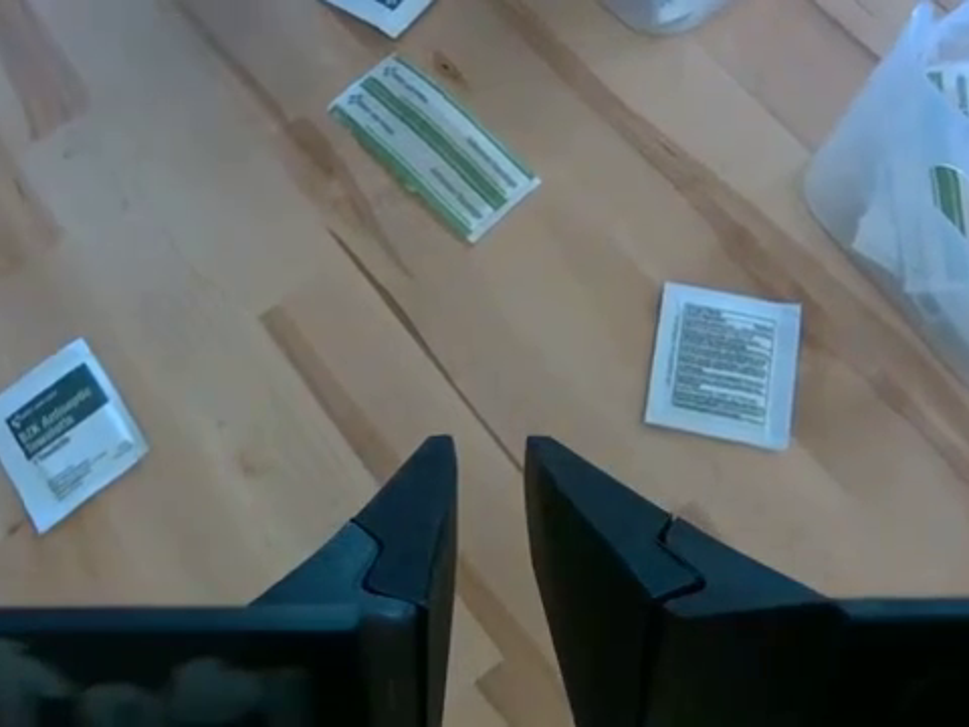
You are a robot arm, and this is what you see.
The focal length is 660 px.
Q1. Put a dot at the midpoint of the small printed packet near (61, 431) and the greenish strip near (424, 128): is the greenish strip to the dot's left or right?
A) left
B) right
A1. B

Q2. If you slide a card upward over the picture from the bottom, which of the square packet near (723, 366) or the greenish strip disappears sooner?
A) the square packet
B) the greenish strip
A2. A

Q3. To bring the greenish strip into the middle of the view after focusing on the square packet near (723, 366), should I tell the operator to pan left or right?
A) left
B) right
A3. A

Q4. If I poke the right side of the small printed packet near (61, 431), as seen in the image, does it move closer to the square packet near (723, 366)?
A) no
B) yes
A4. A

